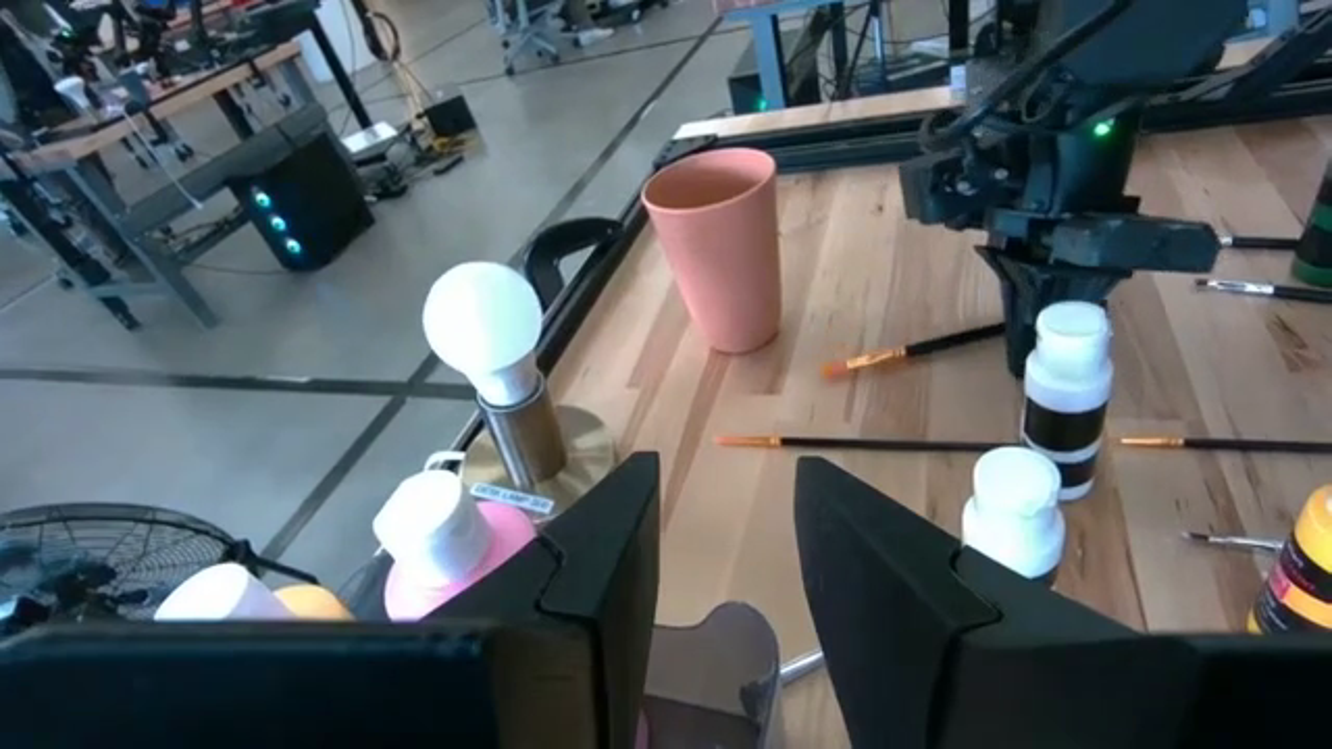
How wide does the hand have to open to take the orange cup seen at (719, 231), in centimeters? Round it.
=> 7 cm
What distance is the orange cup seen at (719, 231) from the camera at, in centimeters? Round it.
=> 41 cm
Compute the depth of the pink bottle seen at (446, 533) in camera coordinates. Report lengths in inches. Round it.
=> 8 in
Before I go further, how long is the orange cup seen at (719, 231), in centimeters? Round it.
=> 14 cm
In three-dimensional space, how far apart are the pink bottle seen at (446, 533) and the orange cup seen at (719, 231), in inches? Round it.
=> 11 in
